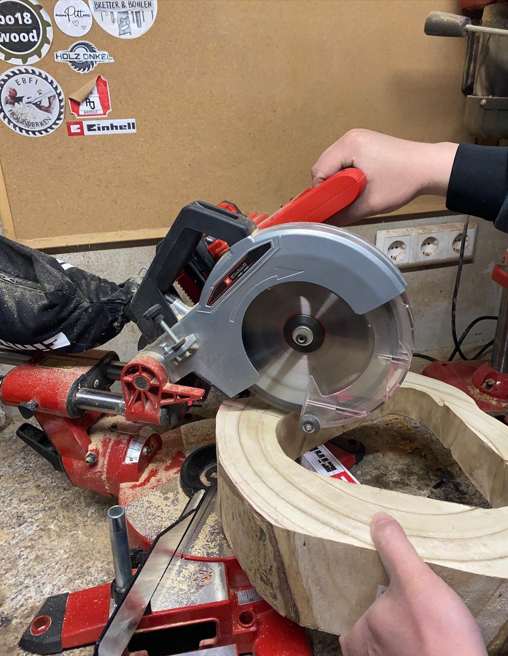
**Estimate how far from the lens the metal rod @ 120,547 is. Round it. Answer in a sentence.**
Along the camera's viewing axis, the metal rod @ 120,547 is 25 inches out.

**Depth reading at the red saw handle @ 308,204? Round it. Answer in a sentence.**
The camera's distance to the red saw handle @ 308,204 comes out to 27 inches.

**Give the depth of point 418,510 relative to the camera. Round it. Answer in a sentence.**
Measured from the camera, point 418,510 is 24 inches away.

**What is the depth value of point 396,53? Round it. Answer in a sentence.**
The distance from the camera to point 396,53 is 40 inches.

